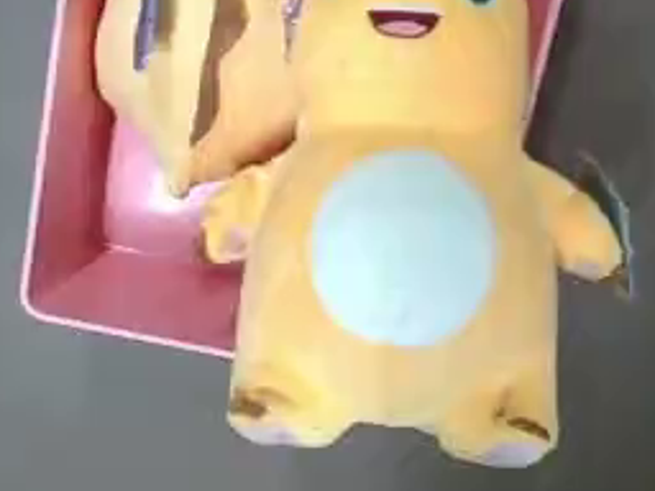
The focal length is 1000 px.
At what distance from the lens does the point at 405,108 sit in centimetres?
43.3

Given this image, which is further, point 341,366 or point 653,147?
point 653,147

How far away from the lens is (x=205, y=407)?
65.7cm

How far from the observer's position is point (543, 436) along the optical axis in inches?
16.90

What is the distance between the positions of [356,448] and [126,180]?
0.761 ft

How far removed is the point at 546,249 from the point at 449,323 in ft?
0.22

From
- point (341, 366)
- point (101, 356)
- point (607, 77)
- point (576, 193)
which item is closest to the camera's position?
point (341, 366)

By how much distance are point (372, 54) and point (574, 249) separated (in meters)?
0.13

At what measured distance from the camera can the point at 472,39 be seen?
42.9cm

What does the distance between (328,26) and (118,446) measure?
35.4 centimetres

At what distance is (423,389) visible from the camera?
0.42 metres

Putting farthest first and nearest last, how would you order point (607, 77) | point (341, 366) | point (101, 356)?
point (101, 356) → point (607, 77) → point (341, 366)

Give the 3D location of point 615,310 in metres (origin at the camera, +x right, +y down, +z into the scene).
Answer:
(0.181, 0.040, 0.628)

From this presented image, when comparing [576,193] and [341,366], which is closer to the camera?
[341,366]

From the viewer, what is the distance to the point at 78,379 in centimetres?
65.3

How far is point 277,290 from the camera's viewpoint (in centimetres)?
43.0

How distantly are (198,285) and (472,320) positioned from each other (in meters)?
0.24

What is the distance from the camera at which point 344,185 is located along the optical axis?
1.389 feet

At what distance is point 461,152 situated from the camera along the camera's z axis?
43.1 centimetres

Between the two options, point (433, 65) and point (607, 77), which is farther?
point (607, 77)

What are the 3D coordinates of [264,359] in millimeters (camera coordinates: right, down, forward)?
(-27, 49, 436)

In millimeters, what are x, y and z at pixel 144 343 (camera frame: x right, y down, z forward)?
(-118, 63, 644)

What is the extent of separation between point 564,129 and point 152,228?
10.19 inches
